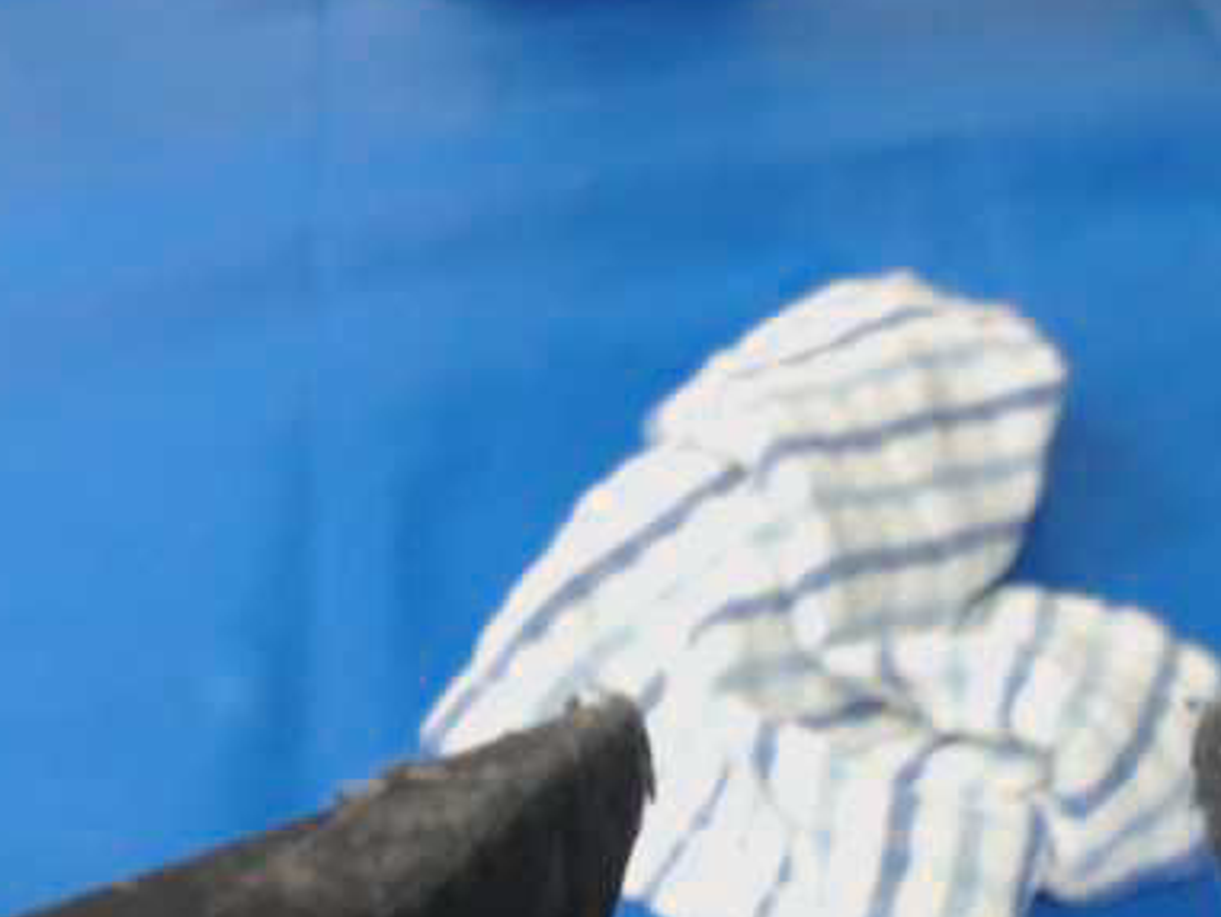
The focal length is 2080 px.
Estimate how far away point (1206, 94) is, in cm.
62.5
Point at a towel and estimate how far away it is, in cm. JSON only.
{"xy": [908, 745], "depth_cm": 40.7}
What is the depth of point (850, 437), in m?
0.423
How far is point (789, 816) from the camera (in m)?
0.396
